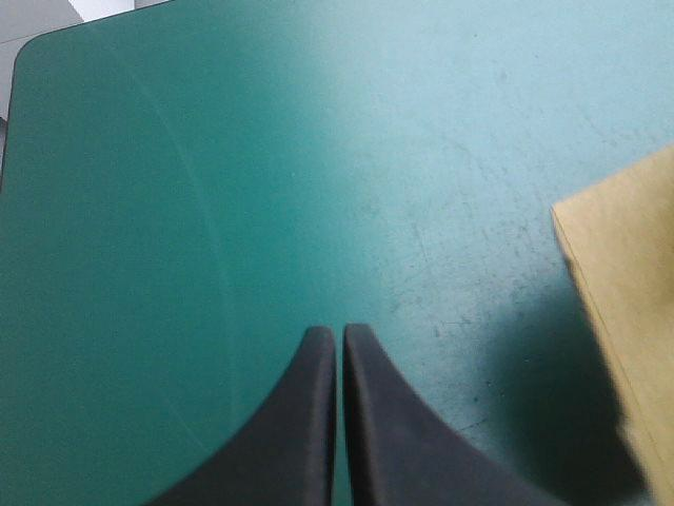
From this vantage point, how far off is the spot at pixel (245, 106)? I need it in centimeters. 46.2 cm
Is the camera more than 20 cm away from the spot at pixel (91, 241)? yes
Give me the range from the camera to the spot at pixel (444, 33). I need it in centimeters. 45.8 cm
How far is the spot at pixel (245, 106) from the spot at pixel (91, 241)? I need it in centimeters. 17.3 cm
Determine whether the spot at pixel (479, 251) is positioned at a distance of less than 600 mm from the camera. yes
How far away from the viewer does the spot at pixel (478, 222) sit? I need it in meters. 0.385 m
